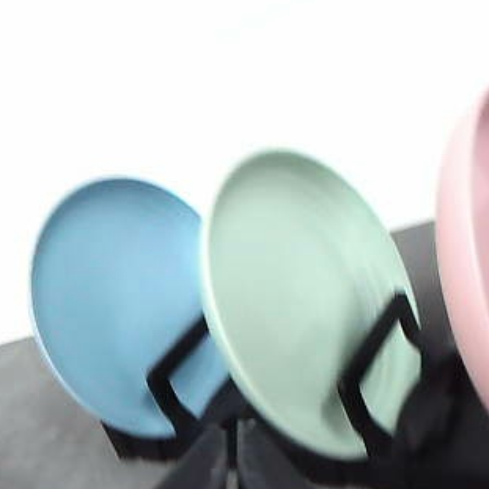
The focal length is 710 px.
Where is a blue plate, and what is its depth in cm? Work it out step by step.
Position in the image: (115, 294)
Edges: (116, 180), (116, 426)
Size in pixels = 426 - 180 = 246 px
Physical size ≈ 19.0 cm
Depth = focal length · physical size / size in pixels = 710 · 19.0 / 246 = 54.8 cm
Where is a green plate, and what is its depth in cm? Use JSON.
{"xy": [301, 263], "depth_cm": 48.5}
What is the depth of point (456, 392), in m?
0.480
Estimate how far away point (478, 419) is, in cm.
45.5
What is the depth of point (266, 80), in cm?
72.1
